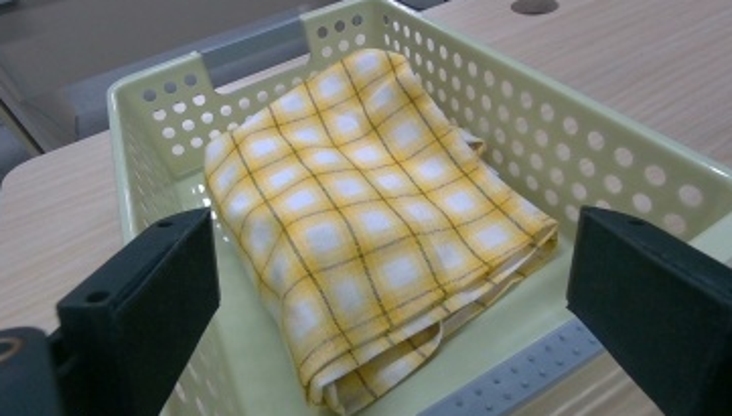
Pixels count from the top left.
**Question:** Work out whether the cloth @ x=366, y=205 or point x=305, y=78 is the more distant one.
**Answer:** Point x=305, y=78.

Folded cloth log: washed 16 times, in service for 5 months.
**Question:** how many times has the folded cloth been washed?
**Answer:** The cloth has been washed 16 times.

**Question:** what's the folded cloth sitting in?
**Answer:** The cloth is in a pale green plastic basket with round holes.

**Question:** Based on this photo, what's the distance between point x=98, y=29 and the cloth @ x=366, y=205 (cm)?
**Answer:** 146.4 cm.

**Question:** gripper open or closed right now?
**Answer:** Open

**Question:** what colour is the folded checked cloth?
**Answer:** Yellow and white, dark lines

